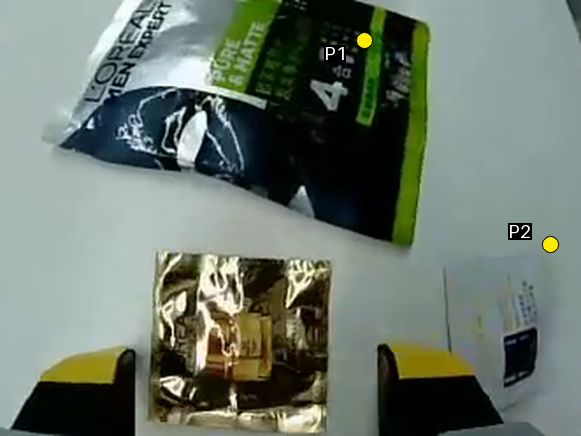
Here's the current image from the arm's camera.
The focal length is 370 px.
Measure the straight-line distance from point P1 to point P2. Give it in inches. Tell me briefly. Somewhere around 5.3 in.
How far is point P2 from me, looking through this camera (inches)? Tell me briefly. Its depth is about 5.8 in.
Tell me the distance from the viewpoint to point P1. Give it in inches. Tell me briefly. Around 6.3 in.
